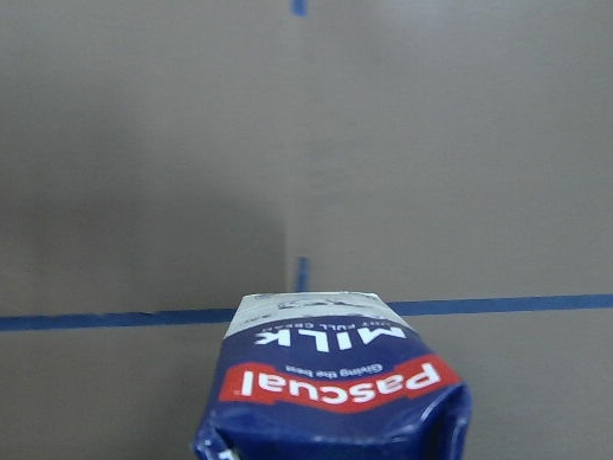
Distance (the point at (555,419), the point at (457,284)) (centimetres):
11.8
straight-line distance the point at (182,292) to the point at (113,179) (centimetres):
9.0
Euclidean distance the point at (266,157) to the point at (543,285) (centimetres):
21.4
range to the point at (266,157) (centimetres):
37.6
